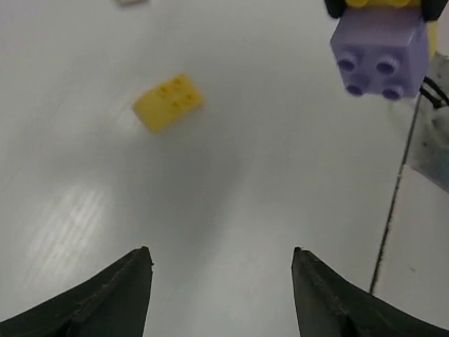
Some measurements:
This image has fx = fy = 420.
After rotating this photo by 360 degrees, is the small purple brick located at (378,43) to the right or left of the yellow brick located at (161,107)?

Right

Seen from the camera, does reaching the yellow brick located at (161,107) from its right put the hand between the small purple brick located at (378,43) and the yellow brick located at (161,107)?

Yes

Would the yellow brick located at (161,107) need a longer hook than the small purple brick located at (378,43) to pull it in to the camera?

Yes

Suppose a lens blur is added that grows stronger with distance from the camera. Which of the small purple brick located at (378,43) or the yellow brick located at (161,107) would be more blurred?

The yellow brick

